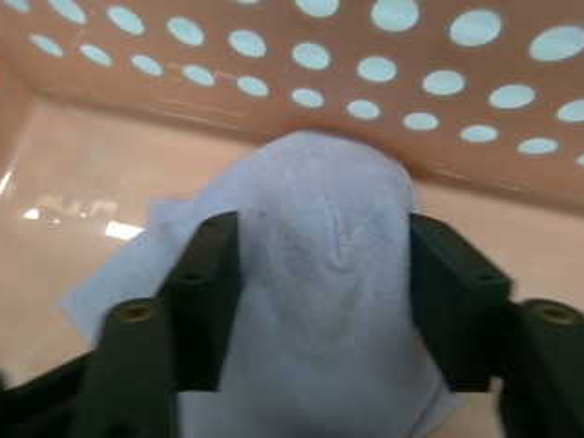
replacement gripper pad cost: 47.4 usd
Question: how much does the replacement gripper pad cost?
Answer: 47.4 usd

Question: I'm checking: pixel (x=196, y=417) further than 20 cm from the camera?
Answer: No.

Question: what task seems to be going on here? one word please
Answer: grasping

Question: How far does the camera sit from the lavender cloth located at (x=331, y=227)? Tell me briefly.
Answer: The lavender cloth located at (x=331, y=227) sits about 8.3 cm away.

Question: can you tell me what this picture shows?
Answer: a black two-fingered gripper is around a light bluish-purple piece of fabric inside a pinkish-orange plastic basket with oval holes in its side.

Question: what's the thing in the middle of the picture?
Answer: it's a pale bluish-purple piece of fabric, maybe a cloth or a sock.

